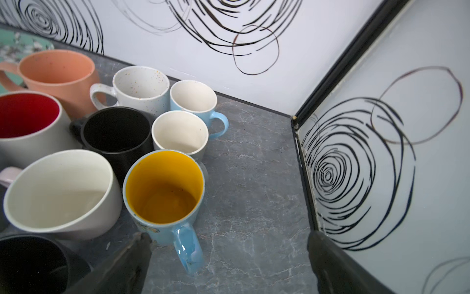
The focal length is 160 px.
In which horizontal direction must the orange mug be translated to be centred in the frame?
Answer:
right
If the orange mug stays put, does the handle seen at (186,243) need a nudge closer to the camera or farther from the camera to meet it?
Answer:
farther
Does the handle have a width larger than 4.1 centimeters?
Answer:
No.
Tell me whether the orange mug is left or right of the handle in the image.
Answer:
left
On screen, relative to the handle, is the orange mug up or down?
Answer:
up
